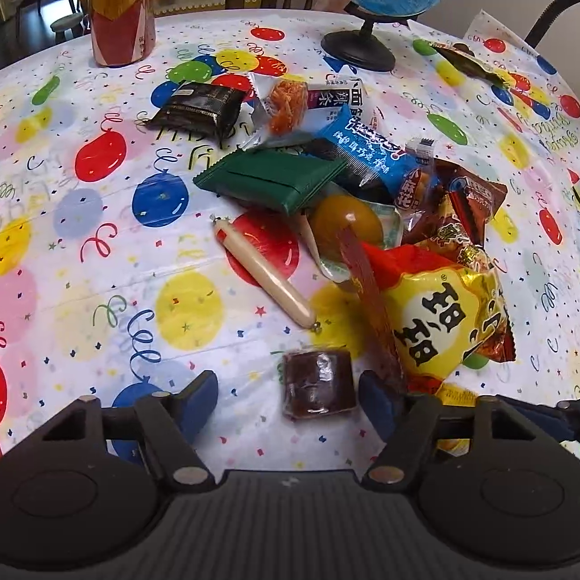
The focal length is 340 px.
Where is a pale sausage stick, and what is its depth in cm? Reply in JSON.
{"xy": [263, 272], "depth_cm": 18.3}
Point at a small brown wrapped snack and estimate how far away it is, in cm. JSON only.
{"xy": [319, 386], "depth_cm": 15.5}
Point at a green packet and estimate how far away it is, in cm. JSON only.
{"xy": [266, 178], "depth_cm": 18.3}
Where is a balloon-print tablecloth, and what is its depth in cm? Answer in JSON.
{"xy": [69, 277], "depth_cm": 16.9}
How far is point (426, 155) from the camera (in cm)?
18.2
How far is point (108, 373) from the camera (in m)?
0.154
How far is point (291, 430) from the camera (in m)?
0.160
